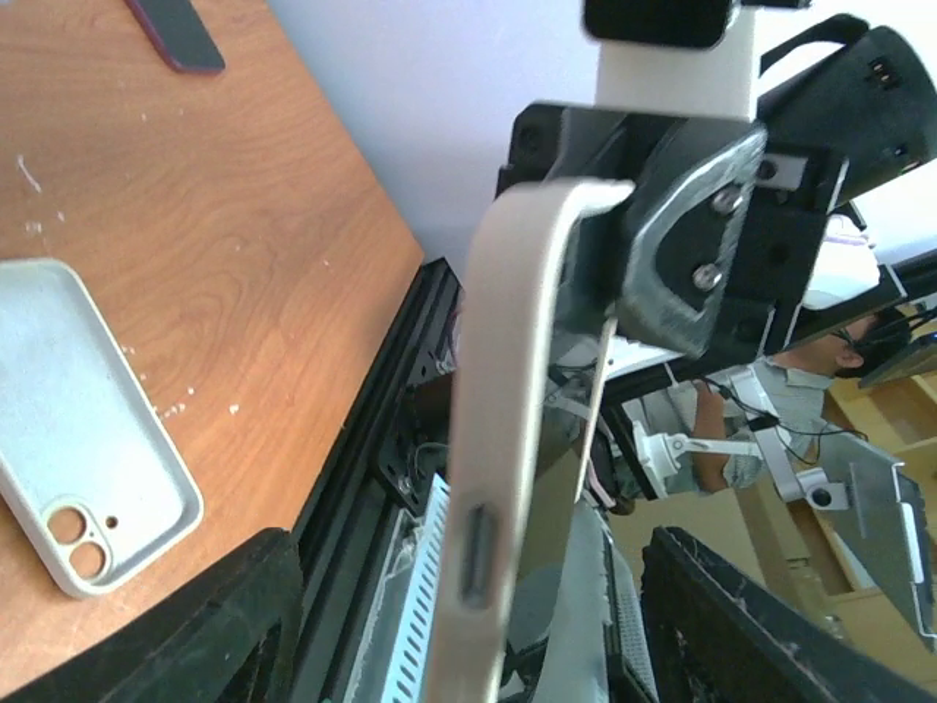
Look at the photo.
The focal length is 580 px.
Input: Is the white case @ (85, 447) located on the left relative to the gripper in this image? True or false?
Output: True
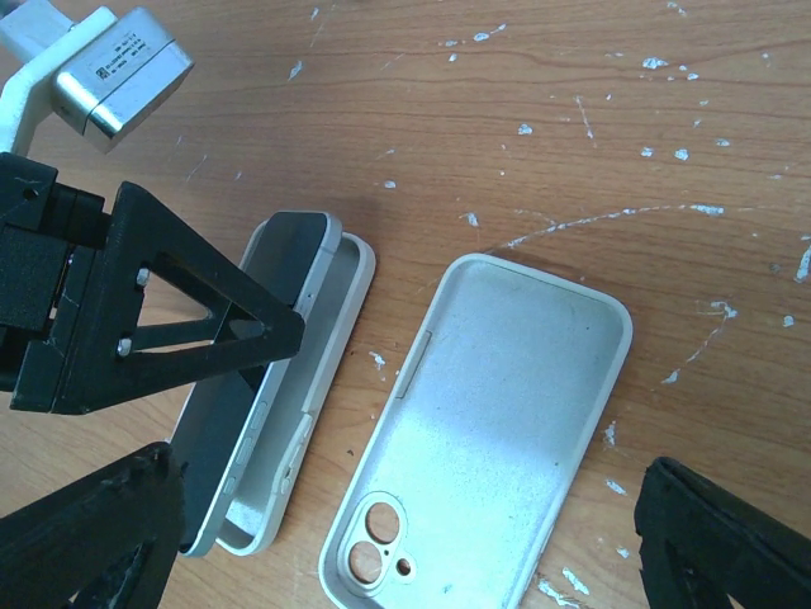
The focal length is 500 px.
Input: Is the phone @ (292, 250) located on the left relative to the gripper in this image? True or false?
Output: True
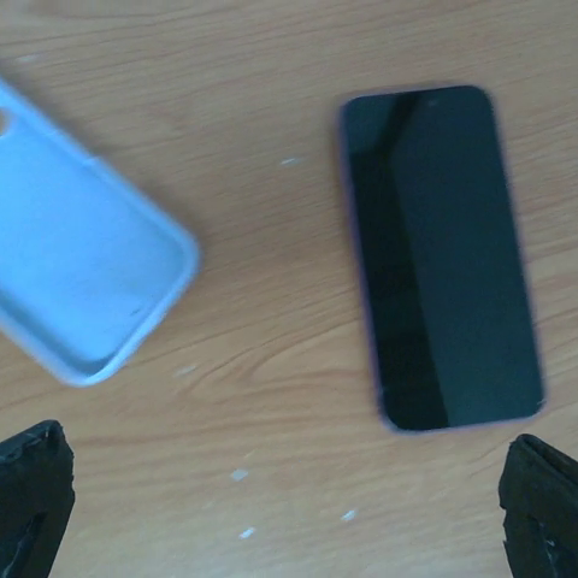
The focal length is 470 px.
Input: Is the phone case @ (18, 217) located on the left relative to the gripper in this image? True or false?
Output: True
